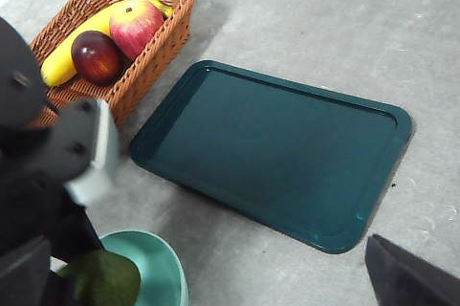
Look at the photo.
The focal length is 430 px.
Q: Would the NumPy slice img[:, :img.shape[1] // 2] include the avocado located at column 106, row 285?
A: yes
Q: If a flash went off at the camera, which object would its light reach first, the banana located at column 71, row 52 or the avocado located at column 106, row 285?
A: the avocado
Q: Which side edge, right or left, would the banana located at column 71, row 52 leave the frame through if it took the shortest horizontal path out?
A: left
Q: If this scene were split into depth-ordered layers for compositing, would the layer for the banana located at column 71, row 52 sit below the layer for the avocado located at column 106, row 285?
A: yes
